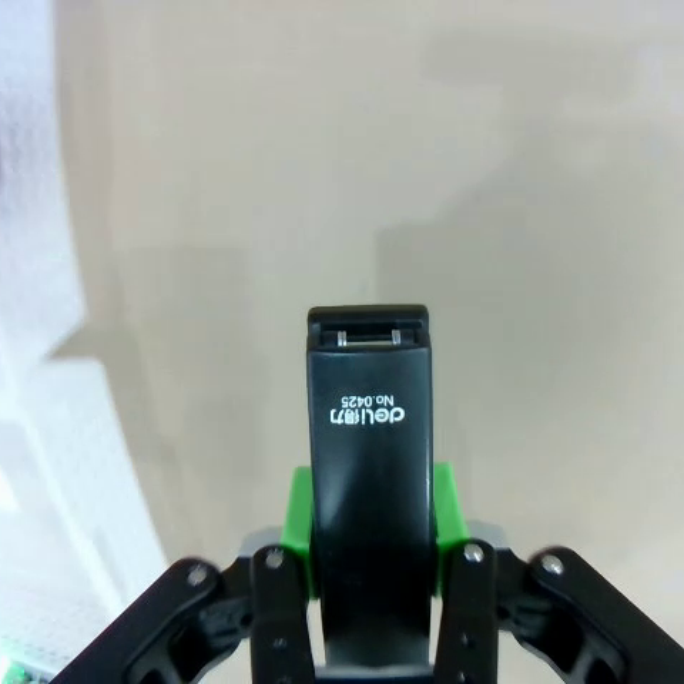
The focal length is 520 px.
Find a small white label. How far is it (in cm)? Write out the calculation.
Pixel: (371, 409)
Opposite edges: (329, 410), (403, 410)
Apparent size = 403 - 329 = 74 px
Real size ≈ 1.6 cm
Depth = focal length × real size / apparent size = 520 × 1.6 / 74 = 11.2 cm
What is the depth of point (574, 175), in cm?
18.7
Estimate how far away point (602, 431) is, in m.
0.232
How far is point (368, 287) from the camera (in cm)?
21.2
